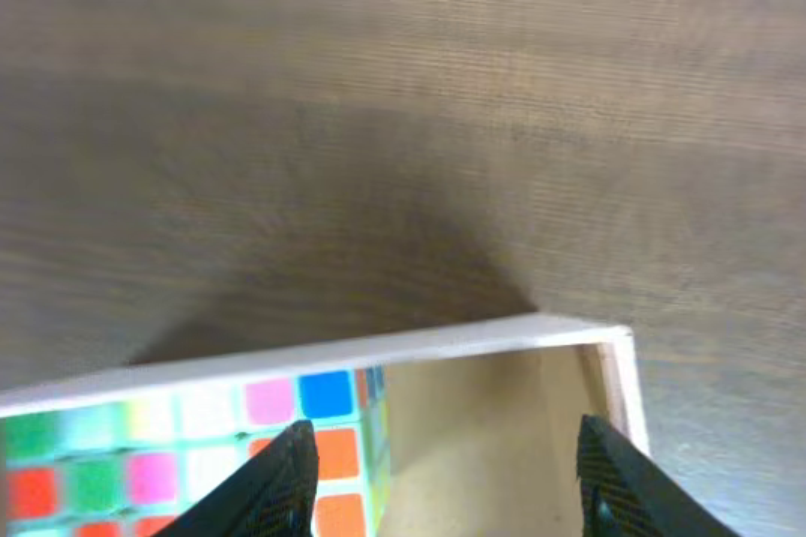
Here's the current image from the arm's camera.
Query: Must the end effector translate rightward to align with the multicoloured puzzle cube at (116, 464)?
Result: No.
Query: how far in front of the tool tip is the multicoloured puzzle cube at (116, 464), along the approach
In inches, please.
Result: 1.5 in from the fingertips.
